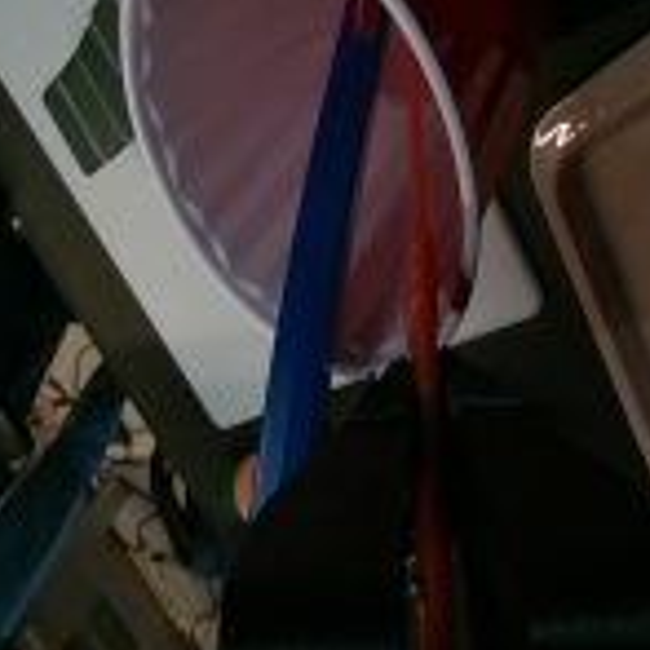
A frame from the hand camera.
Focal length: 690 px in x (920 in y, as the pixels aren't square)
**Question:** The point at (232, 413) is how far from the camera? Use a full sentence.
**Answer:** The point at (232, 413) lies at roughly 46 centimetres from the camera.

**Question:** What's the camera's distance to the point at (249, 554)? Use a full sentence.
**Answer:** The estimated depth of the point at (249, 554) from the camera is 8 centimetres.

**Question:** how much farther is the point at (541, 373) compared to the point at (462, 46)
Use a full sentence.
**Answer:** The depth of the point at (541, 373) exceeds that of the point at (462, 46) by 15 centimetres.

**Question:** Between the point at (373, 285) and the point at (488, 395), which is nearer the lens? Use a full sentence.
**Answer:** Measured from the camera, the closer of the point at (488, 395) and the point at (373, 285) is the point at (488, 395).

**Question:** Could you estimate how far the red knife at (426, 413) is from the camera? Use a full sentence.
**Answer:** The scene depth at the red knife at (426, 413) is 12 centimetres.

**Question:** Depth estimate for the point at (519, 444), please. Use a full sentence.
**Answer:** In camera coordinates, the point at (519, 444) has a depth of 10 centimetres.

